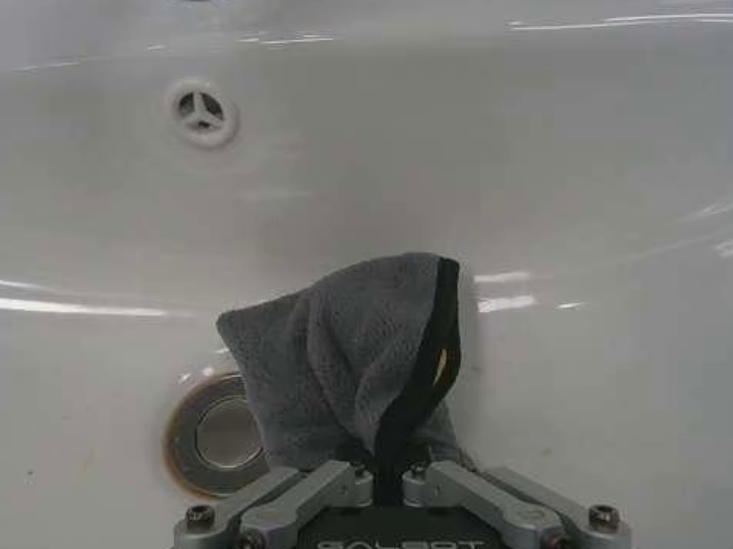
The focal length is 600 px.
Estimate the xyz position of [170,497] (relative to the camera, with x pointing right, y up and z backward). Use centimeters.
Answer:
(-9.0, -10.2, -26.4)

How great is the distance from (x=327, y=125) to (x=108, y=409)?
17.7 cm

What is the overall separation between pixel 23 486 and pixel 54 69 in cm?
19.0

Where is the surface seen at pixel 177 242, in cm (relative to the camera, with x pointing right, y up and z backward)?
(-9.3, 1.6, -29.4)

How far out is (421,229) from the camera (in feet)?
0.889

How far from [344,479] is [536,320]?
0.150 metres

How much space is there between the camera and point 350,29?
8.39 inches

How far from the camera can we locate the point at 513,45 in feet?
0.683

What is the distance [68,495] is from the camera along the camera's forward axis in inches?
10.61

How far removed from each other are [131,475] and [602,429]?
0.698ft

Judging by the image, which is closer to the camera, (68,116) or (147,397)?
(68,116)

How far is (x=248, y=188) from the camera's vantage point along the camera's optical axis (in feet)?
0.885

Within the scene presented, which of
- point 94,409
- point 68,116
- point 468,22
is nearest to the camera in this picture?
point 468,22

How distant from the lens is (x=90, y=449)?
282 millimetres

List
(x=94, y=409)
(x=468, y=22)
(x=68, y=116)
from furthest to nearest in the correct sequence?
(x=94, y=409)
(x=68, y=116)
(x=468, y=22)

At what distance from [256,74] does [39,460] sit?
210mm

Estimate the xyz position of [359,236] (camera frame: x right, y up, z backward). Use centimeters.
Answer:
(-0.4, 1.7, -27.8)

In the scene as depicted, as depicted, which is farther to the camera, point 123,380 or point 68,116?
point 123,380

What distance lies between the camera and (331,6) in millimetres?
219

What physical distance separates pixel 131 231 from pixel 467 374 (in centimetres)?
17.5

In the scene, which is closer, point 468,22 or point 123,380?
point 468,22

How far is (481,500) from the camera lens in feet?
0.448

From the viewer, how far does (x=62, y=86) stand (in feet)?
0.782
